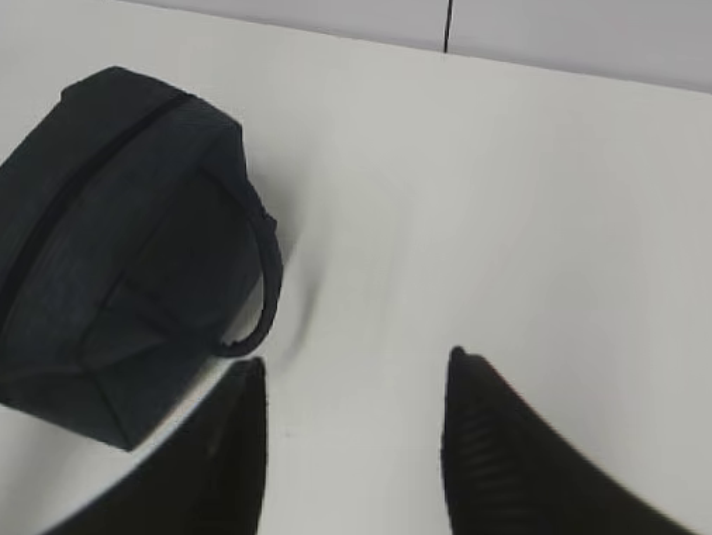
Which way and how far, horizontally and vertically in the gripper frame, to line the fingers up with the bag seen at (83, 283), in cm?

13.3 to the left, 8.3 down

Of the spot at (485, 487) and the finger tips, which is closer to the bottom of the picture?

the spot at (485, 487)

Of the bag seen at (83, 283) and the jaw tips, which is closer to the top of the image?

the bag seen at (83, 283)

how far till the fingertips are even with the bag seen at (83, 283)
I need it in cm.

22.0

